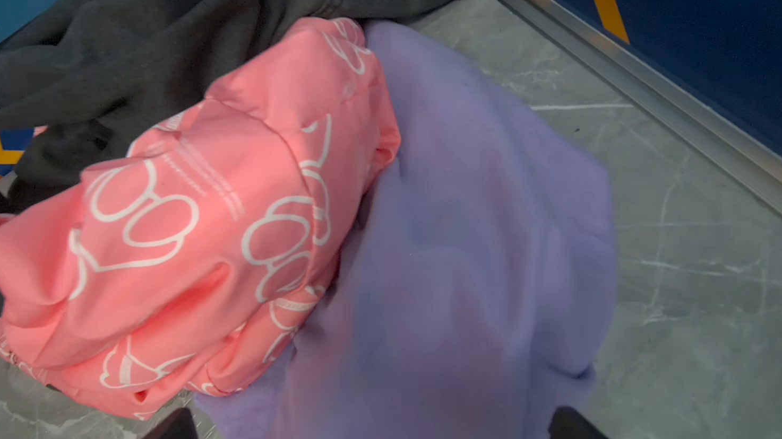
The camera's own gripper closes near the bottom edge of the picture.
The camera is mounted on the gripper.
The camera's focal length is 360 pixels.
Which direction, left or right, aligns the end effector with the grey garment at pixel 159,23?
left
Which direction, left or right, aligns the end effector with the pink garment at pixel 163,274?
left
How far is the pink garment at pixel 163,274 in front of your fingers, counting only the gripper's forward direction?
4.4 cm
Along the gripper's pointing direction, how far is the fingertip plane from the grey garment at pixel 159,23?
13.1 cm
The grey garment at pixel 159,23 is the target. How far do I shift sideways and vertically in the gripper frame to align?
left by 9.9 cm and up by 9.0 cm
